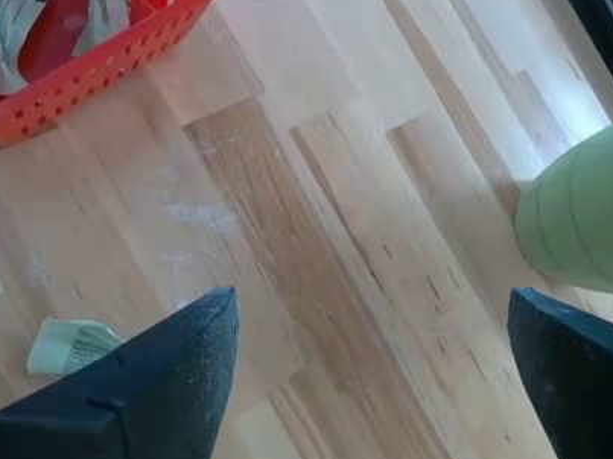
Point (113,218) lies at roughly 20 centimeters from the camera.
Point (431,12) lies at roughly 28 centimeters from the camera.
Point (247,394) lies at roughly 21 centimeters from the camera.
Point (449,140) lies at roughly 27 centimeters from the camera.
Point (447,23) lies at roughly 28 centimeters from the camera.
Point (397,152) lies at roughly 25 centimeters from the camera.
